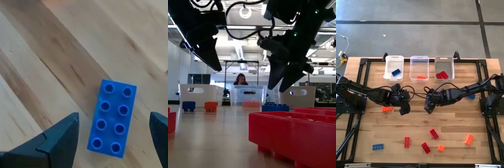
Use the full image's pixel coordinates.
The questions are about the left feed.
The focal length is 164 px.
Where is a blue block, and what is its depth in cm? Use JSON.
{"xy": [112, 118], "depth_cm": 14.2}
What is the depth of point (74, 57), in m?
0.17
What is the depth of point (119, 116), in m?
0.14
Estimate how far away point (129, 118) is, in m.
0.14
